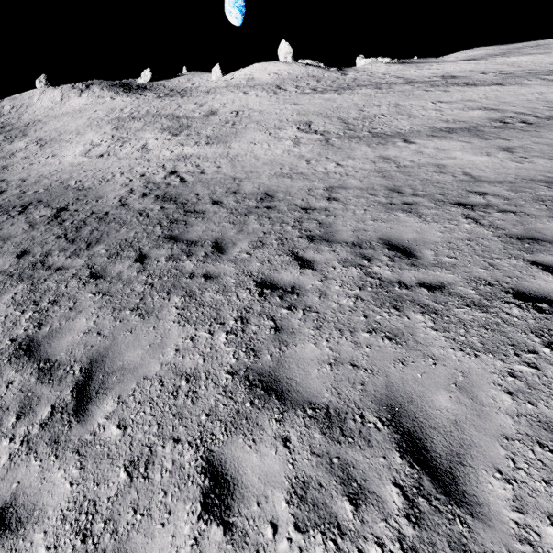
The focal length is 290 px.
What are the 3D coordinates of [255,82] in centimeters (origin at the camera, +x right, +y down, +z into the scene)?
(-304, -2839, 4237)

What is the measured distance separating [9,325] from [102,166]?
17.9m

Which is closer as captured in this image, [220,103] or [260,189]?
[260,189]

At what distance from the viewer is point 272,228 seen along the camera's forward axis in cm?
781

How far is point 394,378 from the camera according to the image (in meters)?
3.44

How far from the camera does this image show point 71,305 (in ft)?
19.0

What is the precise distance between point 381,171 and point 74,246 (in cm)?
1061

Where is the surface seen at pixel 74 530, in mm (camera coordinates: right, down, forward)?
(-1784, 2248, 2673)

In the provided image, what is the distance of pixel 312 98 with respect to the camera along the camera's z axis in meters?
28.1

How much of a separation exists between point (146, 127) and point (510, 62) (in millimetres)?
37909

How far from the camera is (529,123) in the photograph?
45.0ft

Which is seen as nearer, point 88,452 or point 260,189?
point 88,452

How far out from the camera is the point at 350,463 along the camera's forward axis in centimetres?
278

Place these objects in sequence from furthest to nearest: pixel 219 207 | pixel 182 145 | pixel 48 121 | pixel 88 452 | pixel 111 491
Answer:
pixel 48 121 → pixel 182 145 → pixel 219 207 → pixel 88 452 → pixel 111 491

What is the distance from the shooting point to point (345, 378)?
355 cm

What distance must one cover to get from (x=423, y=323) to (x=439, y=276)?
1.32 meters

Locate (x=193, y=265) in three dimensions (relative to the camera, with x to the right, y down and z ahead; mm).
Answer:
(-1859, -252, 6590)

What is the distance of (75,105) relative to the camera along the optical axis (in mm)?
46852

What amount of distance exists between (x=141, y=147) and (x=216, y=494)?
25911 millimetres

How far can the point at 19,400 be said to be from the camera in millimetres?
4033

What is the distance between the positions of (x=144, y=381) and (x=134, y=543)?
5.73ft

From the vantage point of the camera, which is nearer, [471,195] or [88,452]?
[88,452]

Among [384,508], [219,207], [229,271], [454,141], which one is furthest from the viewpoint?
[454,141]
